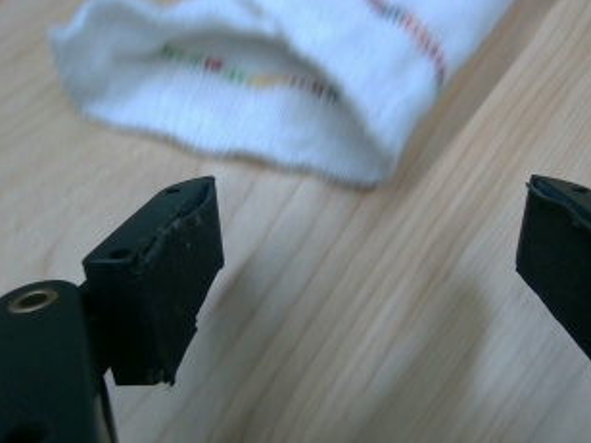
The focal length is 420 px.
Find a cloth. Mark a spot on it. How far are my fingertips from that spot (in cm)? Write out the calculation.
Where the fingertips would meet: pixel (362, 195), depth ≈ 10.8 cm
Cloth: pixel (284, 73), depth ≈ 13.8 cm
Ahead = object depth − fingertip depth = 13.8 − 10.8 = 3.0 cm
Right of the fingertips ≈ -2.4 cm
Down from the fingertips ≈ -4.2 cm
Straight-line distance = √(ahead² + right² + down²) = √(3.0² + (-2.4)² + (-4.2)²) = 5.7 cm
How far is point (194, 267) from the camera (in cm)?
8.0
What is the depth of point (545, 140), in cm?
13.6
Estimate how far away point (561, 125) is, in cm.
14.0
